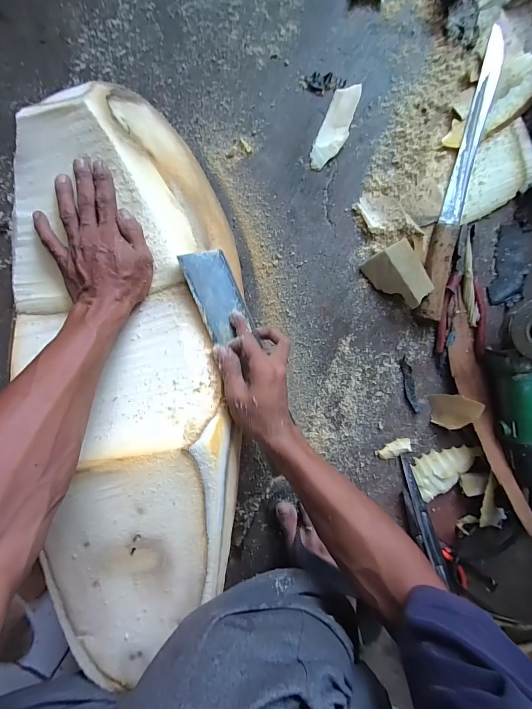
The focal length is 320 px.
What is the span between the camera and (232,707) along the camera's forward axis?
175 millimetres

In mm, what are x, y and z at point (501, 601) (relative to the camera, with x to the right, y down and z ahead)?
(377, 396, 518)

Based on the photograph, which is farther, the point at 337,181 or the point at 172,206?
the point at 337,181

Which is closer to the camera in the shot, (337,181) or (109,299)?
(109,299)

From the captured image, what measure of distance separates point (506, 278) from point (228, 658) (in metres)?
0.577

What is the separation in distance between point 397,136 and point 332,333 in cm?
31.5

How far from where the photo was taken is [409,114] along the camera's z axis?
0.491m

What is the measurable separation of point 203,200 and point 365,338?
12.39 inches

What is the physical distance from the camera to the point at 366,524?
13.71 inches

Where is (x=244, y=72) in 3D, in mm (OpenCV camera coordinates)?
(-33, -441, 505)

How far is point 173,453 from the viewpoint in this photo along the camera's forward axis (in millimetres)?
366

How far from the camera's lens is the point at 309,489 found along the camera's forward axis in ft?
1.196

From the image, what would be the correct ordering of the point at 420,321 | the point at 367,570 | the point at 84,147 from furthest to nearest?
the point at 420,321 > the point at 84,147 > the point at 367,570

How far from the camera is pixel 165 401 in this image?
0.389 m

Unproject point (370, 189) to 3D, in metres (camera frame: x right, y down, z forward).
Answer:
(0.162, -0.254, 0.499)

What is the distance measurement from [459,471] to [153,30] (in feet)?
2.760

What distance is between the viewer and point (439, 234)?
1.566 ft

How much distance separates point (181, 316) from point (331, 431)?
0.298 metres

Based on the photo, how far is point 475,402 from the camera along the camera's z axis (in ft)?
1.539

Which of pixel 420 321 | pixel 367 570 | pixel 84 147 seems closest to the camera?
pixel 367 570

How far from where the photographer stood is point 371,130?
1.633 ft

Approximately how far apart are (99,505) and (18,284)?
0.944ft

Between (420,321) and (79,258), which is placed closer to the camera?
(79,258)
